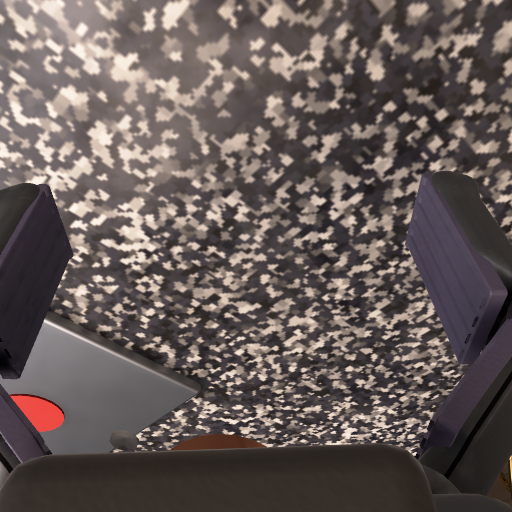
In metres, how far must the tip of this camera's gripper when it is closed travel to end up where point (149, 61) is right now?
0.079

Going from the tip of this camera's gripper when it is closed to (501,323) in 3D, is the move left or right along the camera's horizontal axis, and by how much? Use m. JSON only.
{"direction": "right", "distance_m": 0.056}

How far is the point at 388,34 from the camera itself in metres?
0.174

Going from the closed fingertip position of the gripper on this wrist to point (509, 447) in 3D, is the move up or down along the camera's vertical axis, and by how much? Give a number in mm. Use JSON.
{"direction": "down", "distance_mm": 44}

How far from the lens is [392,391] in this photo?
32.8 centimetres

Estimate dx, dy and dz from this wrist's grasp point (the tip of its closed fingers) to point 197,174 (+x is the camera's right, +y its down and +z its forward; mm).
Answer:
(-20, -23, 74)

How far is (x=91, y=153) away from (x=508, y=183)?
0.181 metres

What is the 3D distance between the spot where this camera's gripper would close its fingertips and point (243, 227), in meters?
0.094

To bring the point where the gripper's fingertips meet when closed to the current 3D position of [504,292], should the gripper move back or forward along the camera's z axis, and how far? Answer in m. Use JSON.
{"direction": "back", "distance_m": 0.040}

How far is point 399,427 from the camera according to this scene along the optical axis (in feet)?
1.182

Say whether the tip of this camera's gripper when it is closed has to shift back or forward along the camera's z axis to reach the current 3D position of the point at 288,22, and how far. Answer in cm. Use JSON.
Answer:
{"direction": "forward", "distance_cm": 3.4}

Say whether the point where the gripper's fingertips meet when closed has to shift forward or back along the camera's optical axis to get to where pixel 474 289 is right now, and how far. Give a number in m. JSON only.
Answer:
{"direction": "back", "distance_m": 0.035}

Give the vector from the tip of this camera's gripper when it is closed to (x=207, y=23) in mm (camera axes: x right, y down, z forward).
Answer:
(-12, -68, 34)

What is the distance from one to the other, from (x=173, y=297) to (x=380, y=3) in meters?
0.167

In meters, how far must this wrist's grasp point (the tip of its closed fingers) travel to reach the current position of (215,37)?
0.075

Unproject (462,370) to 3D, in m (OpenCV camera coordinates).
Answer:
(0.132, 0.073, 0.314)

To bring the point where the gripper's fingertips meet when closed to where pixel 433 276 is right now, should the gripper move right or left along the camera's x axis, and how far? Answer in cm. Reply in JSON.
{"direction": "right", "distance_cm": 4.9}

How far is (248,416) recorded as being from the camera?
1.126 ft

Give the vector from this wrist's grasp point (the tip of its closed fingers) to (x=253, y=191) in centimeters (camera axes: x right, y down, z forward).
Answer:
(0.4, -1.7, 8.1)

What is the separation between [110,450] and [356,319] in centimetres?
20.7
